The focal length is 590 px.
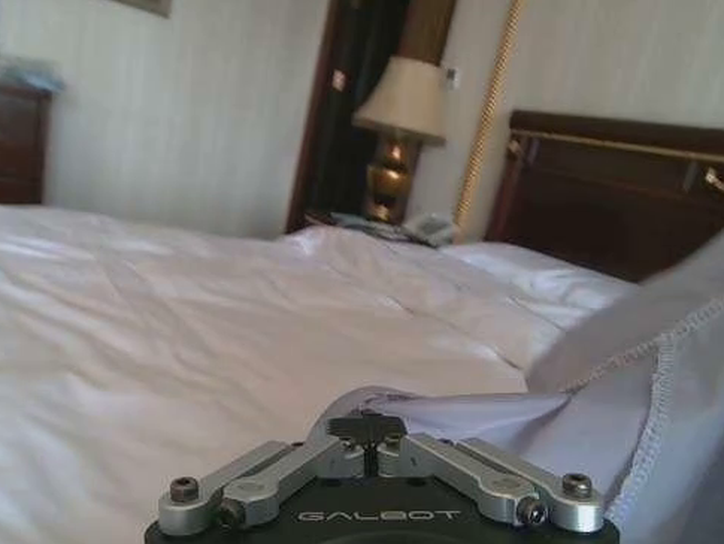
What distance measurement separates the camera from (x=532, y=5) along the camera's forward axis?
248.5 centimetres

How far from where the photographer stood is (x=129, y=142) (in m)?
3.32

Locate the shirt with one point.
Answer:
(626, 387)

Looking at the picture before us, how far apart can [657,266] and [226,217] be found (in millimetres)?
2620

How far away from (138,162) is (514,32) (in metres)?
2.15

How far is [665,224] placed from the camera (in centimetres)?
195.7

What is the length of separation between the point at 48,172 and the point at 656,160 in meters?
2.90

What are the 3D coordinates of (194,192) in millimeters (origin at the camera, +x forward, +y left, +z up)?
(3626, 1044, 495)

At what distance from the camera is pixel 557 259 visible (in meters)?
2.16

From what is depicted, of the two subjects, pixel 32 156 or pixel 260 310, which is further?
pixel 32 156

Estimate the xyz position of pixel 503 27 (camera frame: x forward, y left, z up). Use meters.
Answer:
(2.600, -0.607, 1.051)

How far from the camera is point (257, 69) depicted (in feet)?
11.92

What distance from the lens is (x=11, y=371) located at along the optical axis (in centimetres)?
60.1

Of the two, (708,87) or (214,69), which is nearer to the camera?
(708,87)

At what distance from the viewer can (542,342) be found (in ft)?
3.61

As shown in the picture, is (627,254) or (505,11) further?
(505,11)

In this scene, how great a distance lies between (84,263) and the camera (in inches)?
42.18

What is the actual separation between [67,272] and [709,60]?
1973 millimetres
